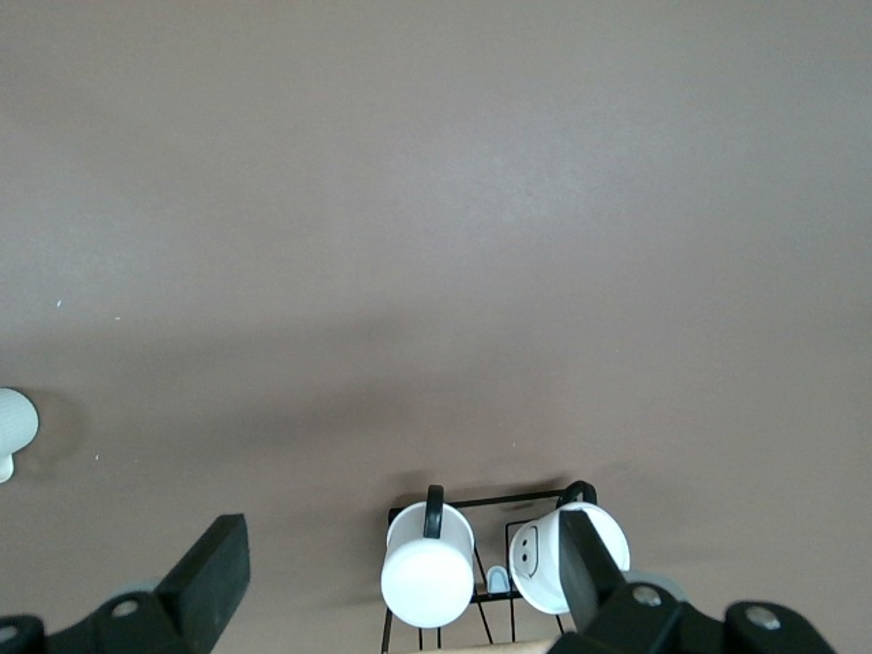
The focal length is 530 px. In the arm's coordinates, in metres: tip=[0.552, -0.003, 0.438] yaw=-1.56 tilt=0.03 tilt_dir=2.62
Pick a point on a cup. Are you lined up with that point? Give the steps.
Cup: at (428, 582)
Spot straight below the gripper: (432, 326)
Error right in the picture ≈ -0.003 m
Error up in the picture ≈ -0.219 m
Picture right, in the arm's axes = (cos(yaw), sin(yaw)) = (cos(-1.56), sin(-1.56)) = (0.011, -1.000)
Picture up, in the arm's axes = (-sin(yaw), cos(yaw)) = (1.000, 0.011)
Move = error right × picture right + error up × picture up = -0.003 × (0.011, -1.000) + (-0.219) × (1.000, 0.011) = (-0.219, 0.001) m
Goal = tip + move = (0.552, -0.003) + (-0.219, 0.001) = (0.333, -0.002) m
Distance to move = √((-0.219)² + 0.001²) = 0.219 m
Lined up (within 0.02 m)? 0.219 ≥ 0.02, so no
